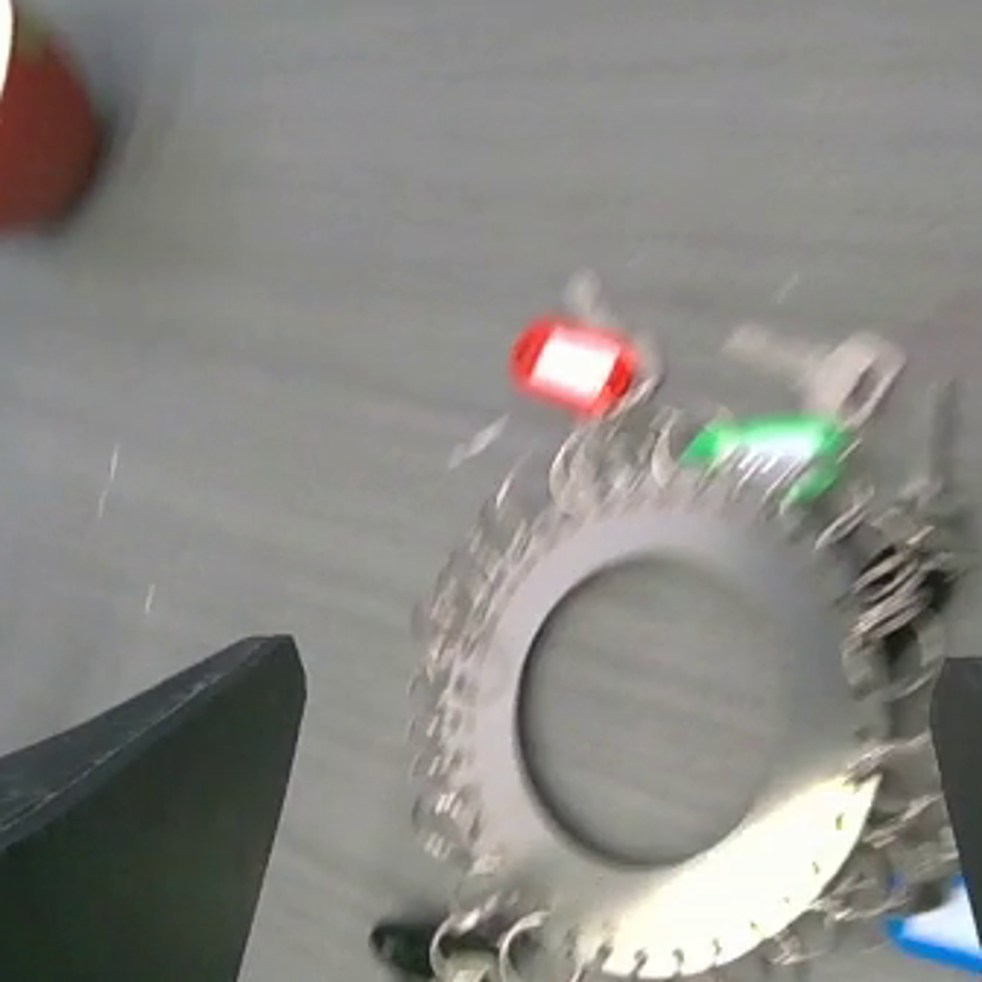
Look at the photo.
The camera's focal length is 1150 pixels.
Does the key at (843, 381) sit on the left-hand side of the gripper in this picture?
No.
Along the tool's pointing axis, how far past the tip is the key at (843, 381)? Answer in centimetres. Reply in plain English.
Ignoring sideways offset, the key at (843, 381) is ahead of the fingertips along the gripper's axis by 15.3 cm.
